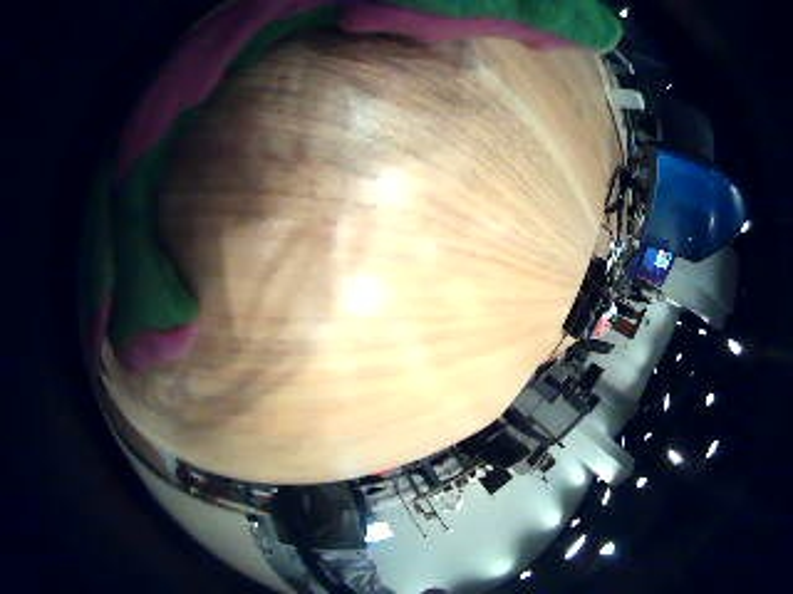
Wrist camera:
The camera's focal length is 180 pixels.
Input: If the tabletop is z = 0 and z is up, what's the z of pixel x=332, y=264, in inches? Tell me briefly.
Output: Its height is 0.0 inches.
